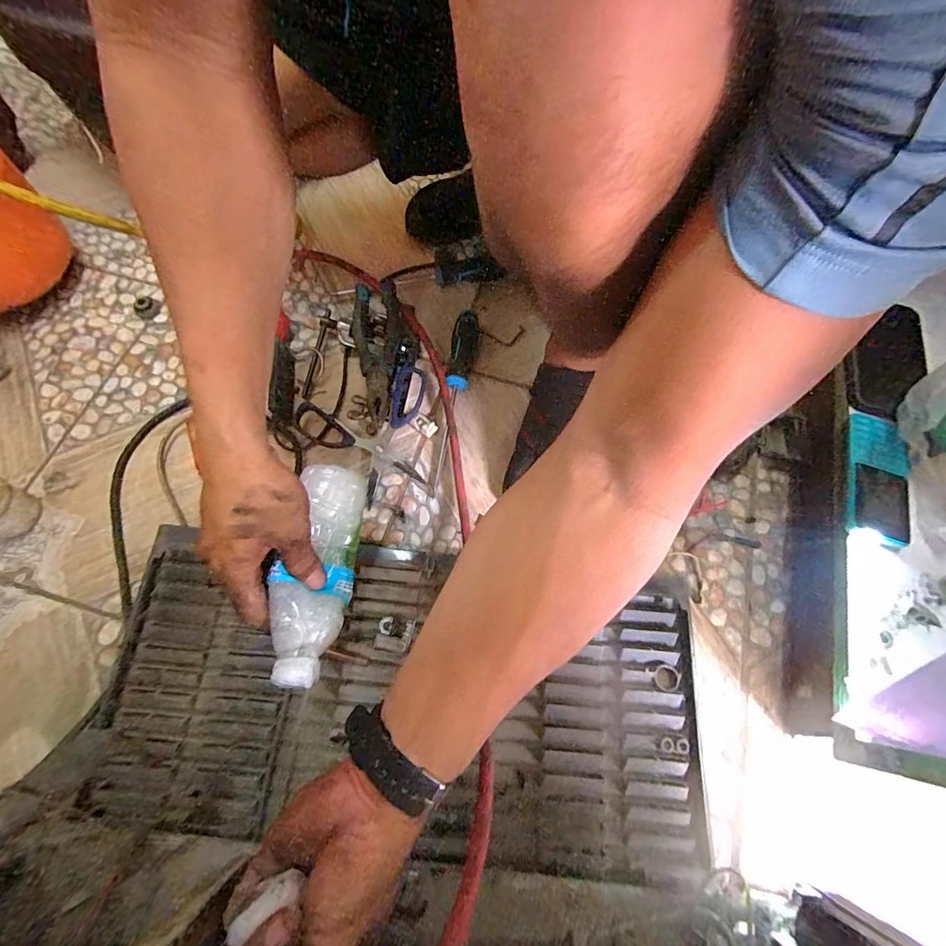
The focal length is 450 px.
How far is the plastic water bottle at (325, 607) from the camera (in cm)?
36.1
